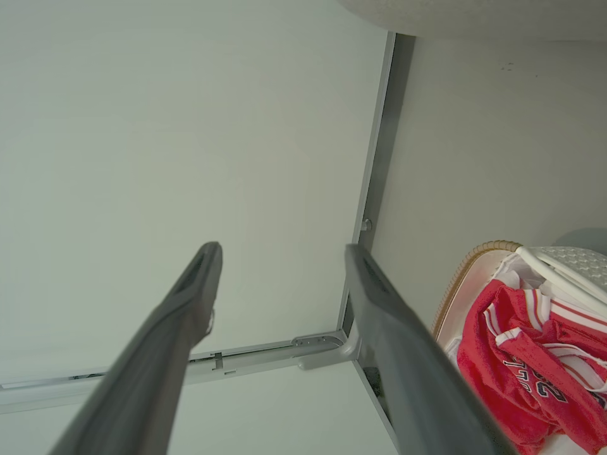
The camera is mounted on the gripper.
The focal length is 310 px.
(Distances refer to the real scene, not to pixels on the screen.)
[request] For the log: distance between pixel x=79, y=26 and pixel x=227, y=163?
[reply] The distance is about 368 millimeters.
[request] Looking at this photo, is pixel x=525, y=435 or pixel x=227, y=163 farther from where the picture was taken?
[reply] Pixel x=227, y=163 is deeper.
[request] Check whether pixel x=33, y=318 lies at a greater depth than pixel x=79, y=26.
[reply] Yes.
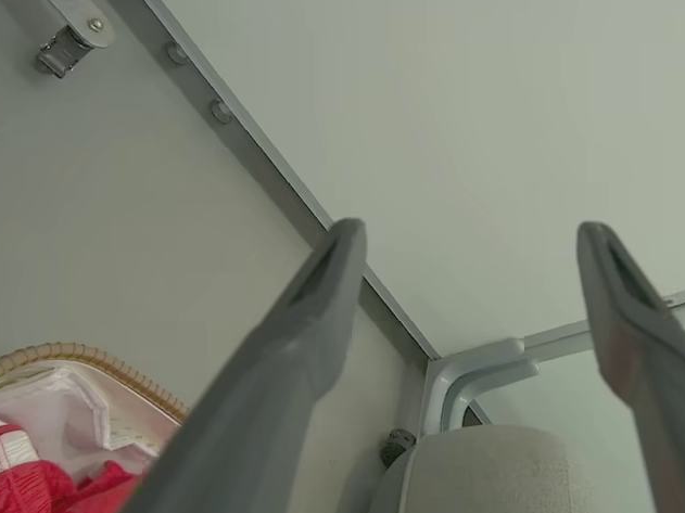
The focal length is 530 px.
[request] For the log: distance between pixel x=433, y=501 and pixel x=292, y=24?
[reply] The distance is about 615 millimeters.
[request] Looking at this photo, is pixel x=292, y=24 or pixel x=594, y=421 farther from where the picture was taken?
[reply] Pixel x=594, y=421 is deeper.
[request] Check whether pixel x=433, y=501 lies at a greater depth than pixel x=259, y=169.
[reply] No.
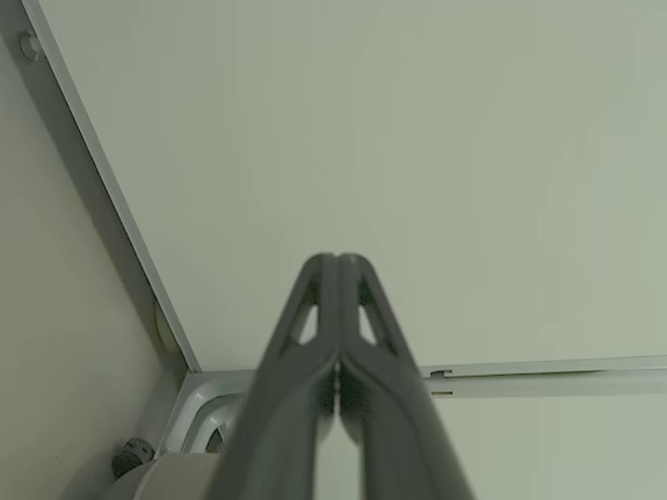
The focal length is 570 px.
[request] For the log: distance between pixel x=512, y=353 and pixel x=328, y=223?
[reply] The distance is about 357 millimeters.
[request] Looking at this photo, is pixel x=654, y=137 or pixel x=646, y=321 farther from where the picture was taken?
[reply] Pixel x=646, y=321 is deeper.
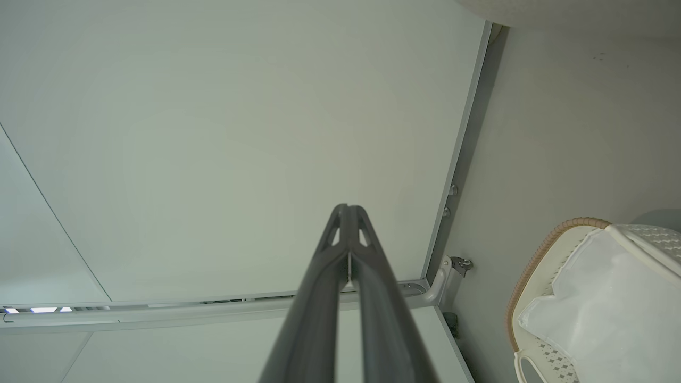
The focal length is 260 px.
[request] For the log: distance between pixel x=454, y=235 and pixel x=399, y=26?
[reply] The distance is about 678 millimeters.
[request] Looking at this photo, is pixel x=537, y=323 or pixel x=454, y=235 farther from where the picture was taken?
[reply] Pixel x=454, y=235 is deeper.
